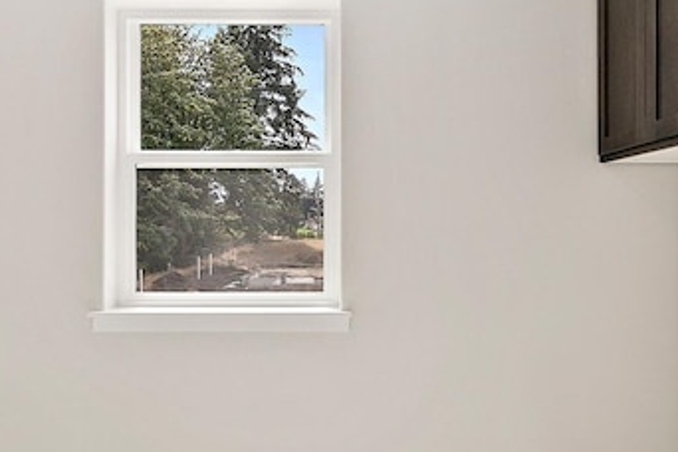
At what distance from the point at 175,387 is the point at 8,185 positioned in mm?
1024

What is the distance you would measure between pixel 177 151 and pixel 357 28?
883 millimetres

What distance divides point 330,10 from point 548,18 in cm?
87

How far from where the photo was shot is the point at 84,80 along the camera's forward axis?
3390mm

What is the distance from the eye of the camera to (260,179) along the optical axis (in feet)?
11.6

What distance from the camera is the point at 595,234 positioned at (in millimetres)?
3370

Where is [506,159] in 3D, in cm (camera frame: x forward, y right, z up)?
(338, 67, 26)

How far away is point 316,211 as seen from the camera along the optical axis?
3546 mm

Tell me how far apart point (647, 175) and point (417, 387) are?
1241mm

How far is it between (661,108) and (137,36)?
207 cm

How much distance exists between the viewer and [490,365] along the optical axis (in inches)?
133

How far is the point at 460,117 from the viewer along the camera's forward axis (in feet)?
11.1

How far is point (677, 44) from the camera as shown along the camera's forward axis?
2599mm

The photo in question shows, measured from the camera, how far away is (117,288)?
11.5 ft

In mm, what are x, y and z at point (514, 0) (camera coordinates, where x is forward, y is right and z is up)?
(3392, 696, 891)

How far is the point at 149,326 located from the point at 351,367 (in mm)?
804

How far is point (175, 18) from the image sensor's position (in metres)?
3.52

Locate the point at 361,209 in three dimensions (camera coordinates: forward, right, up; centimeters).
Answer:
(338, 9, 7)
